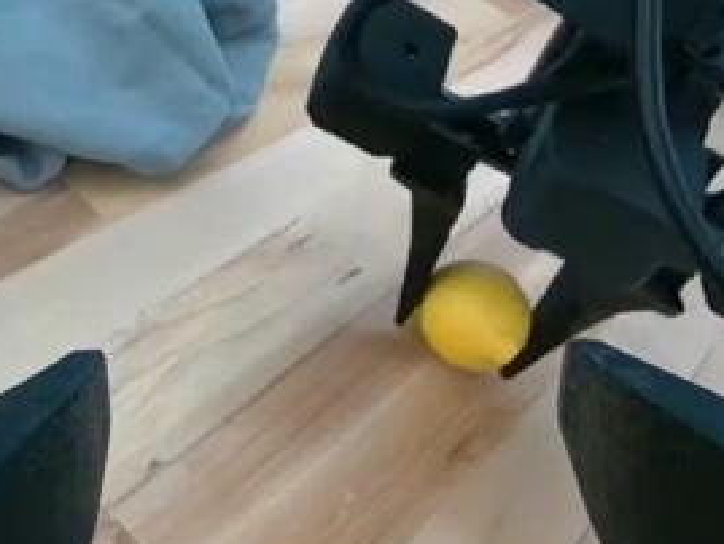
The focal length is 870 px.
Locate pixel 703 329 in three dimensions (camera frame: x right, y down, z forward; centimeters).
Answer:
(16.8, 2.8, 45.9)

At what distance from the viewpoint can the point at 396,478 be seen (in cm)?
33.5

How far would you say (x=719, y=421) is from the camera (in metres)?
0.086

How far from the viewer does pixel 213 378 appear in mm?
334

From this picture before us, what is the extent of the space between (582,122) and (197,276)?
0.570 feet

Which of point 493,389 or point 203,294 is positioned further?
point 493,389

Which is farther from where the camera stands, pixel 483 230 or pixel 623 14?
pixel 483 230

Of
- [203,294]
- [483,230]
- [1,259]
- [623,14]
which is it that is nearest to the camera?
[623,14]

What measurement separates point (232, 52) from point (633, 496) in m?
0.415

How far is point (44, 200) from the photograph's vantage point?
36.2 centimetres

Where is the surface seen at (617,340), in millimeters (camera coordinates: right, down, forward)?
(119, 32, 432)

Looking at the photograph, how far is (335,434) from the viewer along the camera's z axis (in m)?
0.337

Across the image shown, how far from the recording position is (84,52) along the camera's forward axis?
0.361 m

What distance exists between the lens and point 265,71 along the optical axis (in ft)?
1.560

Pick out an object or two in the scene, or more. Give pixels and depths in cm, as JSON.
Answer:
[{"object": "lemon", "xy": [475, 321], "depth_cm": 34.9}]

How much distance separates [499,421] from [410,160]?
0.122m

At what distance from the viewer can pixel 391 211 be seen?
43.6cm

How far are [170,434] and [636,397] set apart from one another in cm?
24.4
